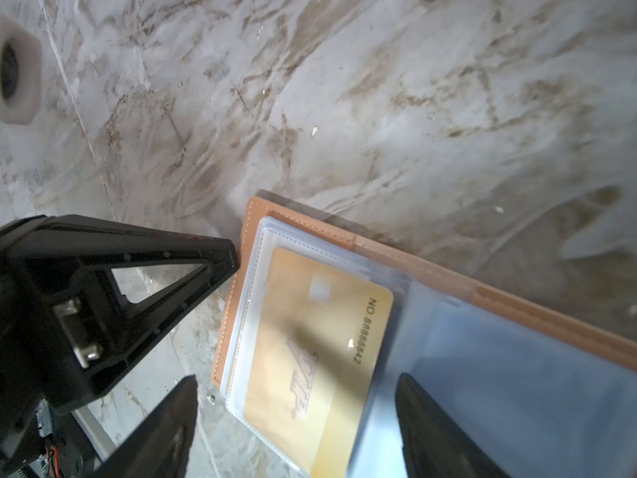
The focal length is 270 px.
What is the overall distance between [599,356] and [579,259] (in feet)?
0.083

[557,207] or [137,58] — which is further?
[137,58]

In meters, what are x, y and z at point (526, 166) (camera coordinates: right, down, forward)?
(0.065, -0.021, 0.089)

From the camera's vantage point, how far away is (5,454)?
8.0 centimetres

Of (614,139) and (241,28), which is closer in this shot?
(614,139)

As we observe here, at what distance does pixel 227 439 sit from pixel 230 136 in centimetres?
16.5

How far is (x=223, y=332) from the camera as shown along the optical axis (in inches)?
5.84

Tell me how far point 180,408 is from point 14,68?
0.132m

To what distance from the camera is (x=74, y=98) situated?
0.745 feet

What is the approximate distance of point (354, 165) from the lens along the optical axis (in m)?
0.114

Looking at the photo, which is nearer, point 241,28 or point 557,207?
point 557,207

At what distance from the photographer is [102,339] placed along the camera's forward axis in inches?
4.12

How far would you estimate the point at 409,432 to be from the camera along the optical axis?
8.6 cm

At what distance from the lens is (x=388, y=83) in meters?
0.106

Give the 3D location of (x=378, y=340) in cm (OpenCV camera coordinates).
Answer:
(2.1, 3.4, 9.9)

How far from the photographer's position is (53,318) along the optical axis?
0.293 feet

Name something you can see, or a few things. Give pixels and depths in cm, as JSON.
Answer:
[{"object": "gold card", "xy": [317, 351], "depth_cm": 11.1}, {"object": "tan cover", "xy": [499, 298], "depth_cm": 9.1}]

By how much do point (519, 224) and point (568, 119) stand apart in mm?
31
